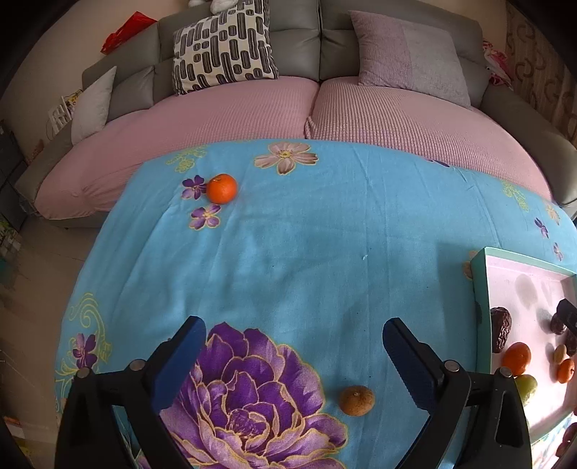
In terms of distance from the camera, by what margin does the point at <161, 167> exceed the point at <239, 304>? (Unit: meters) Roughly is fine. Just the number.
0.12

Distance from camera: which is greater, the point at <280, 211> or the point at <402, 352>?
point at <280, 211>

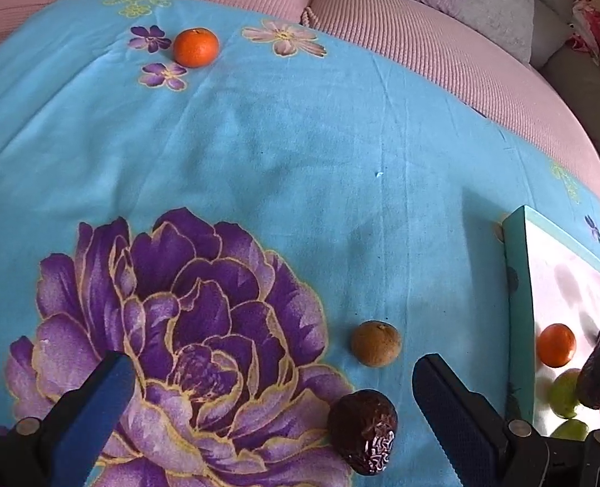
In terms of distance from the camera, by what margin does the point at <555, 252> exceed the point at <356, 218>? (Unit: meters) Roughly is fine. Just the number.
0.06

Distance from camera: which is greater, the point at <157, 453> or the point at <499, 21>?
point at <499, 21>

